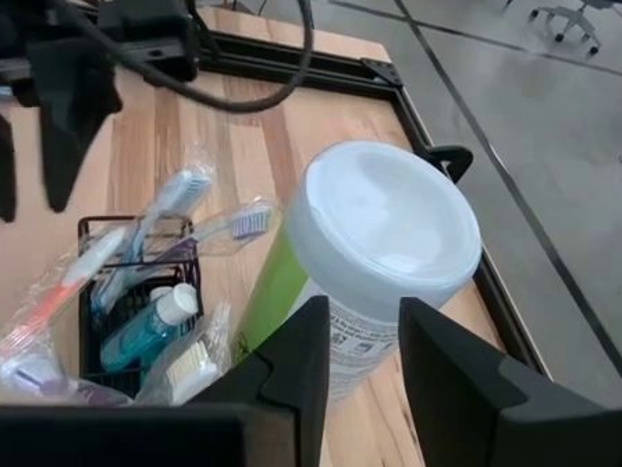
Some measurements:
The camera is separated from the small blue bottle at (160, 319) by 30 cm.
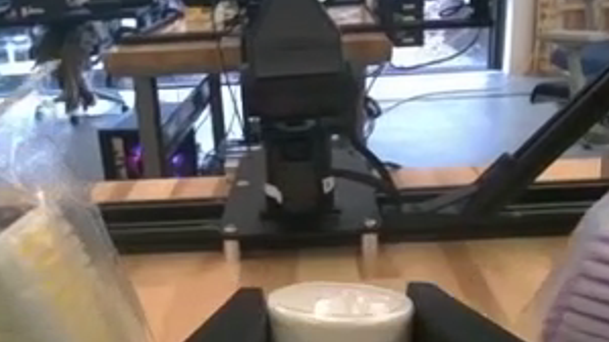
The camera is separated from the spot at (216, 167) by 276 cm.
